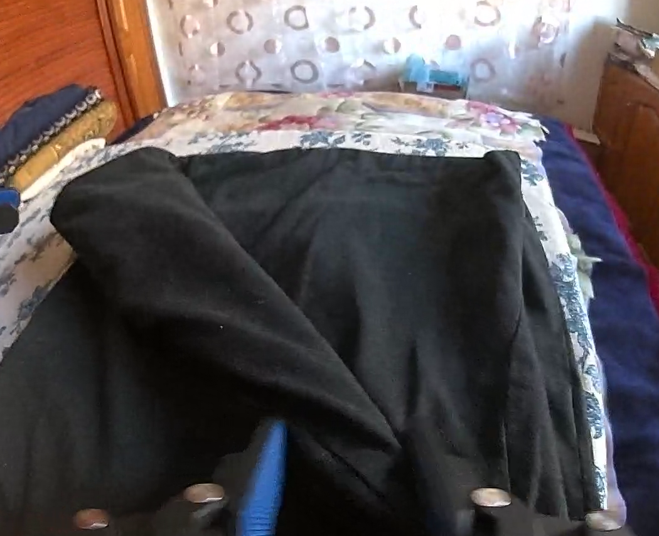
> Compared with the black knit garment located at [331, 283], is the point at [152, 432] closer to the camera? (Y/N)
Y.
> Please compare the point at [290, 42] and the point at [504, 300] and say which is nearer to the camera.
point at [504, 300]
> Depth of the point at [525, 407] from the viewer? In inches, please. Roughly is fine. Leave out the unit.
5
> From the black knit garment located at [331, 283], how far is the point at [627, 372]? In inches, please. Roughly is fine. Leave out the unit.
19
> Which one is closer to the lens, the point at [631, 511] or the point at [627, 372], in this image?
point at [631, 511]
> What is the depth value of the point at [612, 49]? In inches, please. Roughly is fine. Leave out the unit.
53
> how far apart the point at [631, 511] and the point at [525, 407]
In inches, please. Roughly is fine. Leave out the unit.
14
